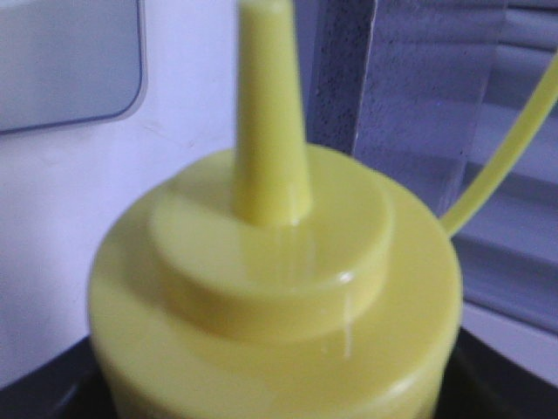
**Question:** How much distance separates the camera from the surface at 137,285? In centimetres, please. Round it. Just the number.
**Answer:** 6

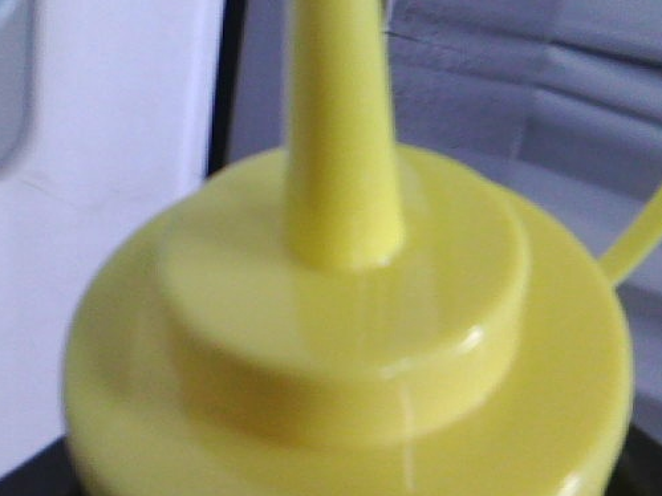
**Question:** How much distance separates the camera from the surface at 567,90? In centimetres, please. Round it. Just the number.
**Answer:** 88

